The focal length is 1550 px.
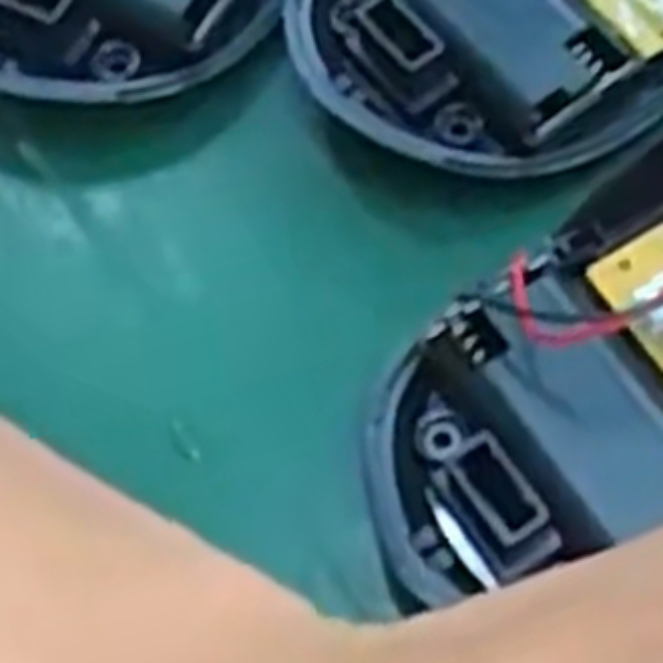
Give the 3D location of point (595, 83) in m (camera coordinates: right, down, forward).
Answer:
(0.039, -0.036, 0.223)

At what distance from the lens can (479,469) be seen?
19.4 cm

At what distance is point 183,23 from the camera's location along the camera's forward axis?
9.14 inches

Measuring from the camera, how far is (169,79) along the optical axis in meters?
0.23

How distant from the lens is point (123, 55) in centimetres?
23.6

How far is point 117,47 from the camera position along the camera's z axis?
0.24 meters

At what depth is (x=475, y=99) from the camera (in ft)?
0.74

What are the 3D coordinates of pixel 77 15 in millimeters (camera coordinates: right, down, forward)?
(-38, -47, 233)

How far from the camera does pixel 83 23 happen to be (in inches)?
9.25

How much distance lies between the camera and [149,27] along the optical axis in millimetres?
235

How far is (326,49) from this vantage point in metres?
0.23

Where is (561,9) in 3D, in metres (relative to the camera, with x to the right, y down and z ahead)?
(0.035, -0.049, 0.233)
